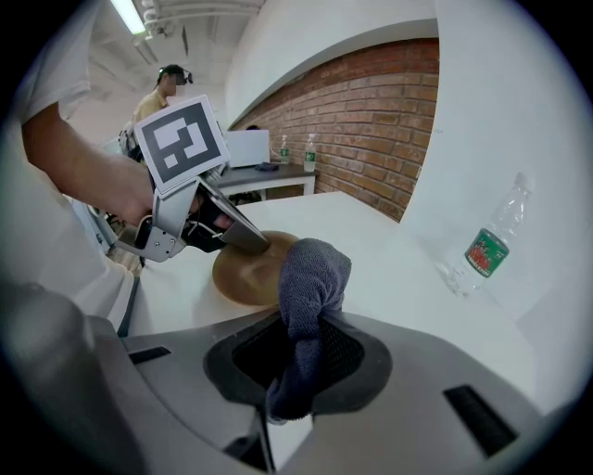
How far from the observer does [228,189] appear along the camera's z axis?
2.125 feet

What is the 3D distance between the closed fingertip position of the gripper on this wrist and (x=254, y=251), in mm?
111

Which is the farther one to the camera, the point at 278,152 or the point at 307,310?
the point at 278,152

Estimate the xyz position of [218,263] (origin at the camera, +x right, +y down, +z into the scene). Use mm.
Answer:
(-98, 30, 152)

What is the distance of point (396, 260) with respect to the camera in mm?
232

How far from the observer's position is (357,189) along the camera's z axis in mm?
645

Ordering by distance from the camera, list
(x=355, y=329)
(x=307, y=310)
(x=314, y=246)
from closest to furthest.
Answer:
(x=355, y=329)
(x=307, y=310)
(x=314, y=246)

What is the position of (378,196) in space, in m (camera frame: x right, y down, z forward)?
(0.341, -0.185, 0.557)

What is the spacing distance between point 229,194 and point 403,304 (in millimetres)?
790

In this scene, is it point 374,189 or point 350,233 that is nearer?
point 350,233

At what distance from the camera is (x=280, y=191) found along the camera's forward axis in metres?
1.317

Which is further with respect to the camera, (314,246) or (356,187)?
(356,187)

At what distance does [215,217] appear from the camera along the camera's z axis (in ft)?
0.437

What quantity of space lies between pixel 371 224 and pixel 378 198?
0.321 metres

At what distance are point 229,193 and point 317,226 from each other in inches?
22.68

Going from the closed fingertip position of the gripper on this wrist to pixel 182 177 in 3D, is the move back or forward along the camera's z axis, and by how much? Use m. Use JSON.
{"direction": "back", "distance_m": 0.022}

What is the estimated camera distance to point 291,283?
3.81 inches

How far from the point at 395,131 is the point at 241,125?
2987 millimetres

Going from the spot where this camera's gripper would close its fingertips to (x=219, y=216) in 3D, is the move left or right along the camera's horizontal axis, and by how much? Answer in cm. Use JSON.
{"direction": "left", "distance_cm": 7.9}

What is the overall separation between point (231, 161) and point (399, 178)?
3.237ft

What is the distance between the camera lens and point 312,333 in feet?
0.275

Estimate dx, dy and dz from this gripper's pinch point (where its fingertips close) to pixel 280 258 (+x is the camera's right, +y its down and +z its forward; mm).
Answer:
(-24, -22, 104)

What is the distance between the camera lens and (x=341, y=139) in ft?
2.031

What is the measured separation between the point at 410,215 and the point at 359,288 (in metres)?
0.272

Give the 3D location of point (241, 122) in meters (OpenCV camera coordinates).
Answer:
(-1.174, -2.281, 2.188)

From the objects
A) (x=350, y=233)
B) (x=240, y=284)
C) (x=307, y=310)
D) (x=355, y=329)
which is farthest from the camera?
(x=350, y=233)

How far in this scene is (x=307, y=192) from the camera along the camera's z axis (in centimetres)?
91.7
